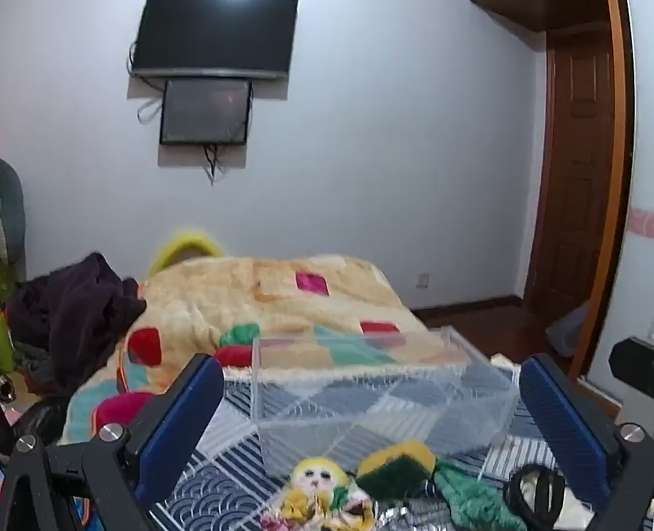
From the camera, how far is the yellow-green sponge? (Unit: meters) Answer in a sentence. Answer: The camera sees the yellow-green sponge at a depth of 0.24 metres.
Find a dark garment and give the pixel. Answer: (76,316)
So how far away from us is the spot at pixel (525,168) in this picture? (Unit: meters) Answer in a sentence. Answer: The spot at pixel (525,168) appears at a camera distance of 2.09 metres.
The spot at pixel (474,24) vs the spot at pixel (608,212), which is nearer the lens? Answer in a sentence. Answer: The nearer to the camera, of the spot at pixel (474,24) and the spot at pixel (608,212), is the spot at pixel (608,212).
